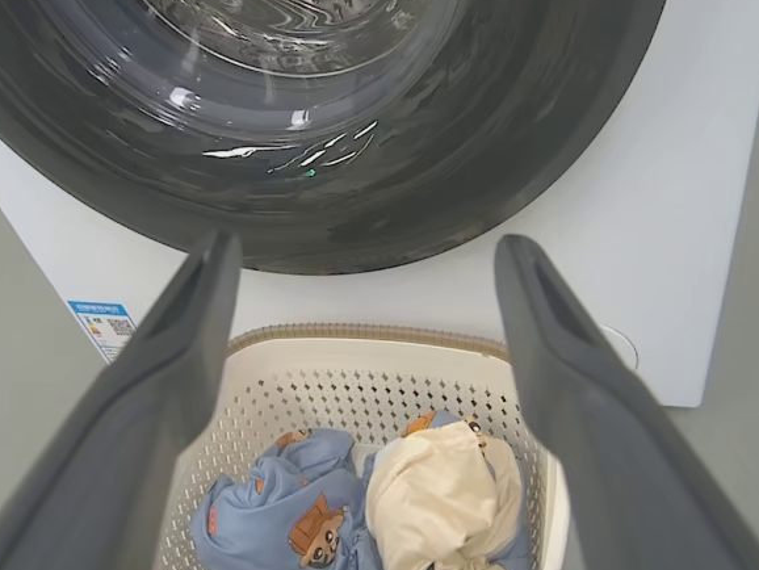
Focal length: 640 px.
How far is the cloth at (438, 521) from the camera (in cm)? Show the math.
Physical span ≈ 11.1 cm
Edges: (371, 528), (521, 513)
Span in pixels = √((521 − 371)² + (528 − 513)²) = 151 px
Depth = focal length × physical span / span in pixels = 640 × 11.1 / 151 = 47.0 cm
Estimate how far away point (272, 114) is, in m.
0.480
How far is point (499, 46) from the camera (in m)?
0.355
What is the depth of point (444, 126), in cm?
39.3
